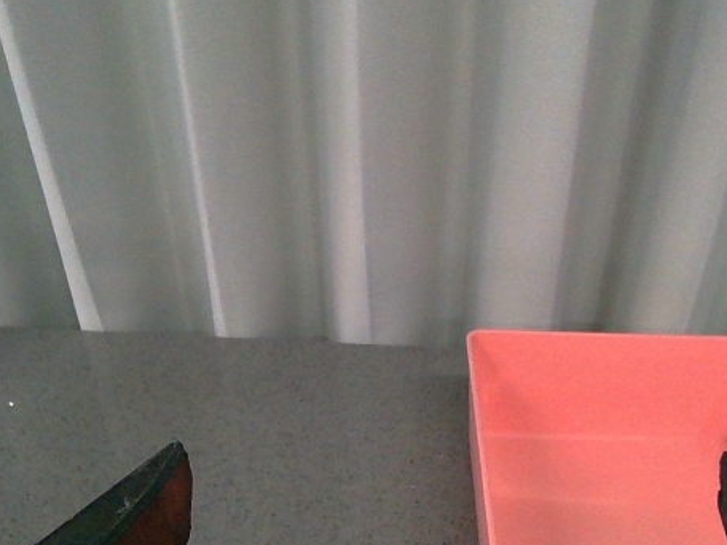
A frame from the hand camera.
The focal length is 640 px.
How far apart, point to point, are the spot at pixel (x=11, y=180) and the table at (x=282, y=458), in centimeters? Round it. 43 cm.
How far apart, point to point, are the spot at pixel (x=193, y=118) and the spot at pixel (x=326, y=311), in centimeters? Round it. 25 cm.
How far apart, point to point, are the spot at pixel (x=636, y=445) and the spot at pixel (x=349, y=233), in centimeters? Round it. 34 cm.
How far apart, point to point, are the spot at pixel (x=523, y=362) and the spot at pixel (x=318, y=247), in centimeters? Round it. 27 cm.
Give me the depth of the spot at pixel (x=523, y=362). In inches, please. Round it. 21 in.
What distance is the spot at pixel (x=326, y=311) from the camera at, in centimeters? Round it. 73 cm.
